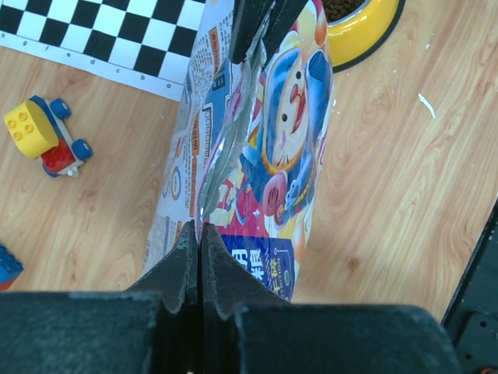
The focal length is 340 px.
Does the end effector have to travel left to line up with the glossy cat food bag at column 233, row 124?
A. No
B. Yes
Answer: A
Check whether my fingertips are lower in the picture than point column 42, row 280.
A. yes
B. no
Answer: B
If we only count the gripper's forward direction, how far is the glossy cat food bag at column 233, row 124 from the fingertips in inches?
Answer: 1 in
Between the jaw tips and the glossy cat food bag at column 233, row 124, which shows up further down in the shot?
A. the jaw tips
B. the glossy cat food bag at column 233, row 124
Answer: A
